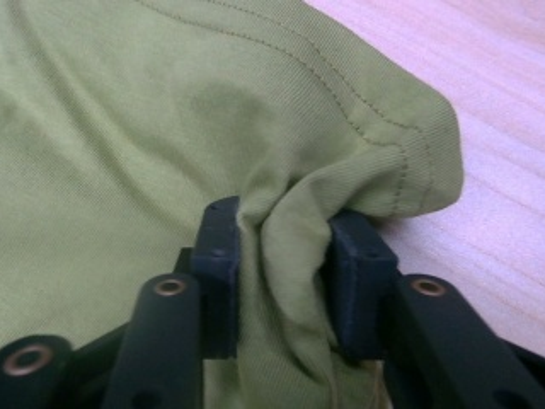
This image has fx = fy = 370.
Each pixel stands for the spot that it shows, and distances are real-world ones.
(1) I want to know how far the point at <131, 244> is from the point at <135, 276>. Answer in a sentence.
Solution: My estimate is 0.8 centimetres.
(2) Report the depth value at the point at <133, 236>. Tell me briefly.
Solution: Roughly 9.3 centimetres from the viewpoint.
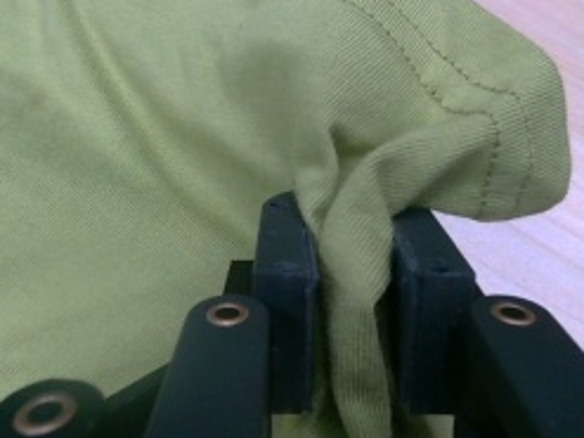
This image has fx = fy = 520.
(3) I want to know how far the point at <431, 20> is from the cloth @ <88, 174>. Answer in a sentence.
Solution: My estimate is 10.7 centimetres.
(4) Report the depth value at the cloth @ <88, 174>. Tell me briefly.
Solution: Roughly 15.2 centimetres from the viewpoint.
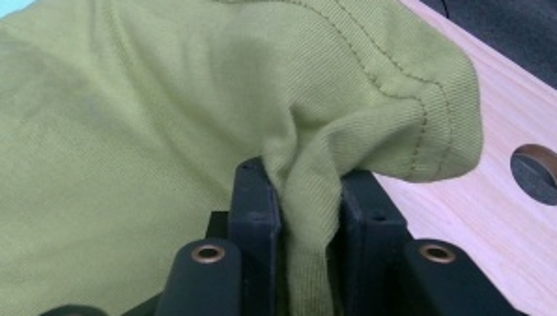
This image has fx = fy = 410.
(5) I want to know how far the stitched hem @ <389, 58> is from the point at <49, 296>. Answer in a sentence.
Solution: My estimate is 15.2 centimetres.
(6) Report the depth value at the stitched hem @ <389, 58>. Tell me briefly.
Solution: Roughly 9.3 centimetres from the viewpoint.
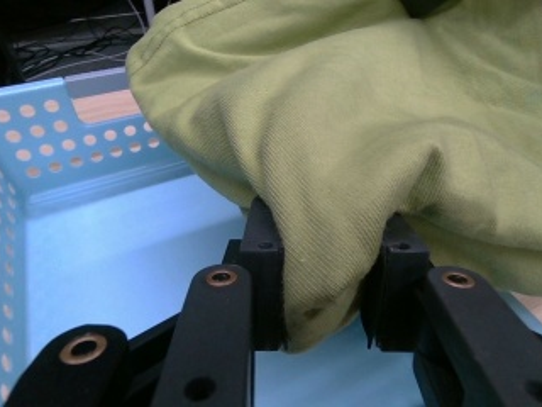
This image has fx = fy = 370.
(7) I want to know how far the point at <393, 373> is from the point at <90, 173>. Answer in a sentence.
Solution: My estimate is 26.2 centimetres.
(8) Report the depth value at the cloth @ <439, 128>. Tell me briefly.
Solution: Roughly 10.0 centimetres from the viewpoint.
